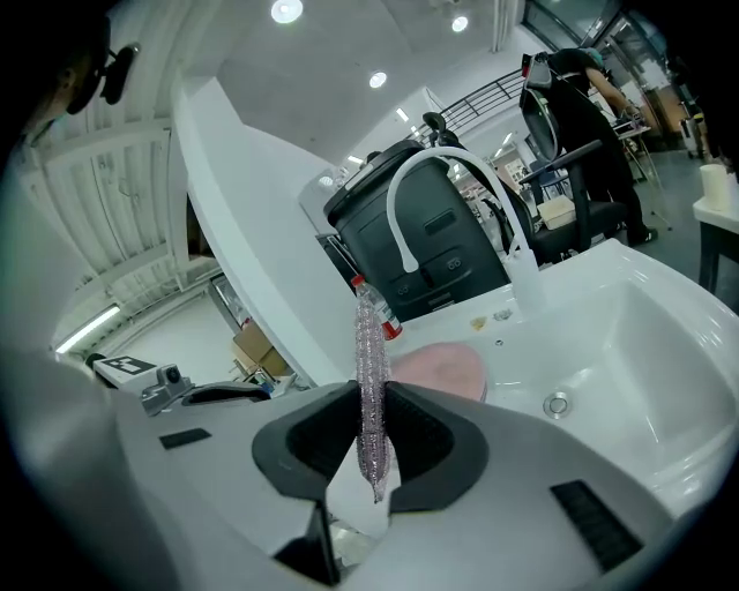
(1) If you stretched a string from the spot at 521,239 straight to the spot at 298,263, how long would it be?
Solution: 556 millimetres.
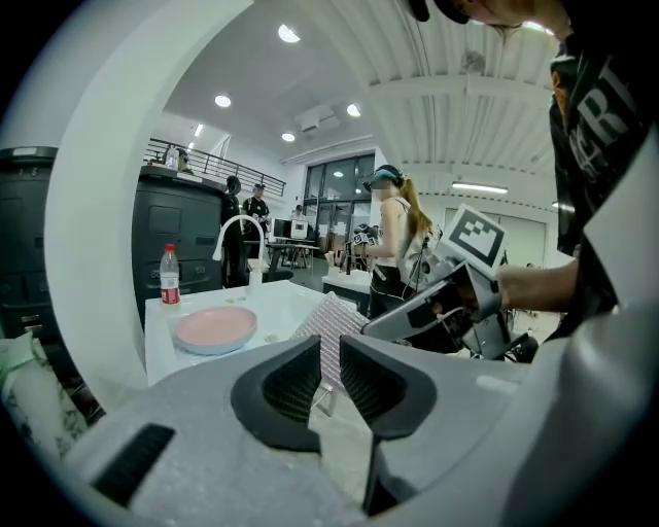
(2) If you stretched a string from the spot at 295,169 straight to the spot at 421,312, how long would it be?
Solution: 8109 millimetres.
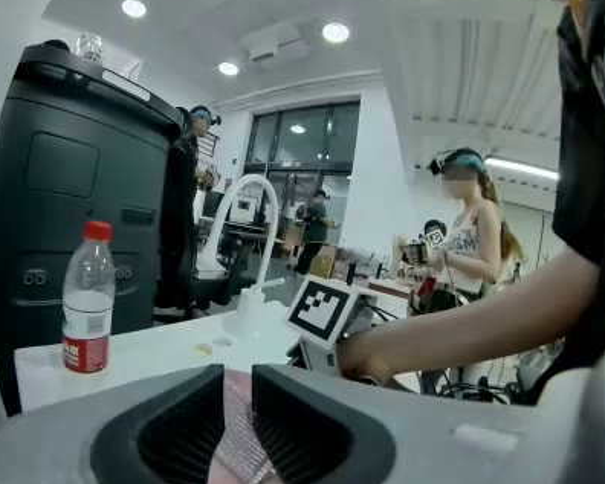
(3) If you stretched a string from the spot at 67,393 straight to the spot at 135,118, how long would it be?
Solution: 617 millimetres.
